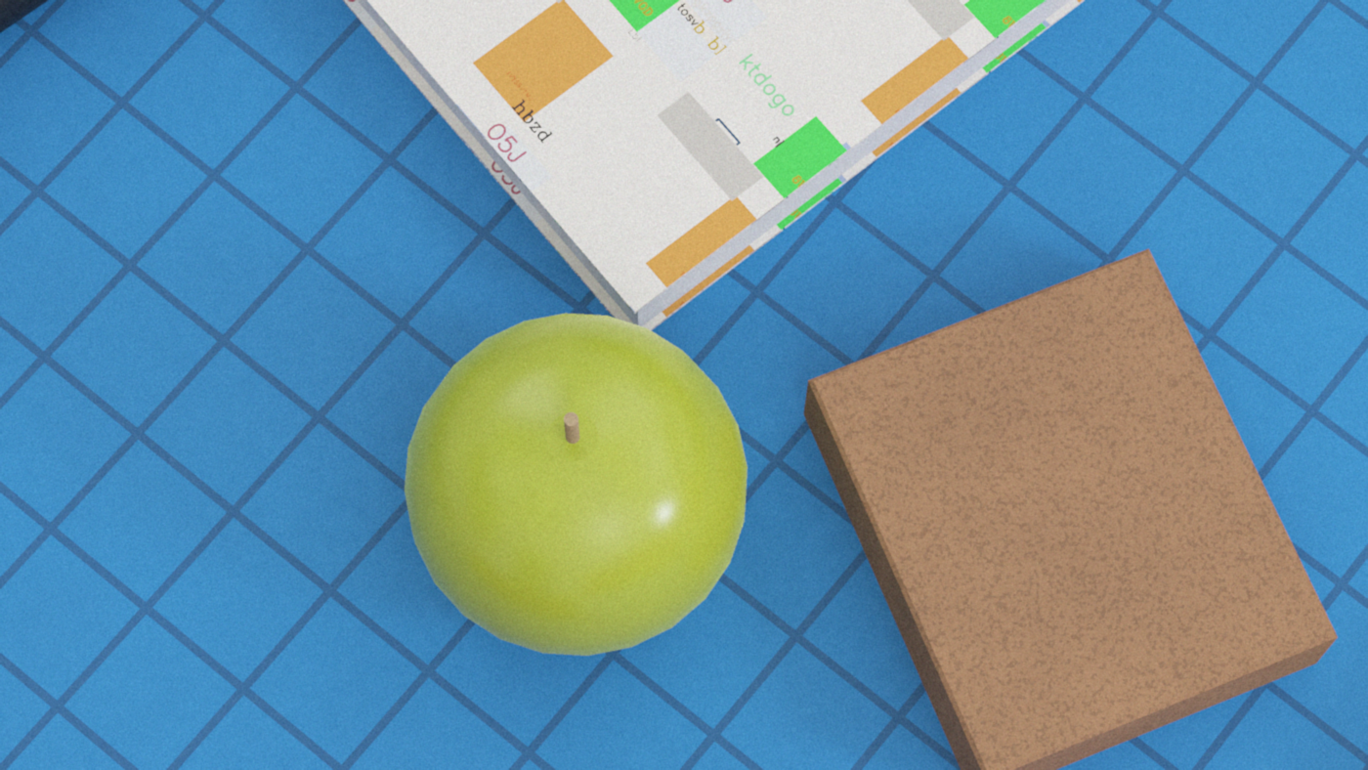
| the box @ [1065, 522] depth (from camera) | 593 millimeters. |
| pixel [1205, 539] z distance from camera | 592 millimeters. |
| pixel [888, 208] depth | 636 millimeters. |
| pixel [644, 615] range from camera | 570 millimeters. |
